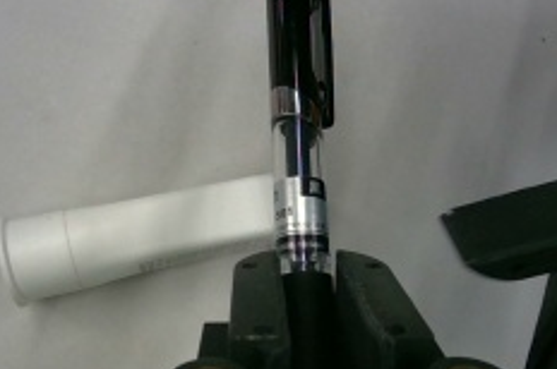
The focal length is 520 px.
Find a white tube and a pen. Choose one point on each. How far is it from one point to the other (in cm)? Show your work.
White tube: pixel (75, 250), depth ≈ 14.5 cm
Pen: pixel (296, 58), depth ≈ 9.8 cm
Difference across the image ≈ 6.8 cm
Depth difference = 14.5 - 9.8 = 4.7 cm
Distance = sqrt(difference across the image^2 + depth difference^2) = sqrt(6.8^2 + 4.7^2) = 8.3 cm
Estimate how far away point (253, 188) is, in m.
0.16
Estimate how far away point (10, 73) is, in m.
0.18
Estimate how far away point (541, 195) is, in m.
0.12
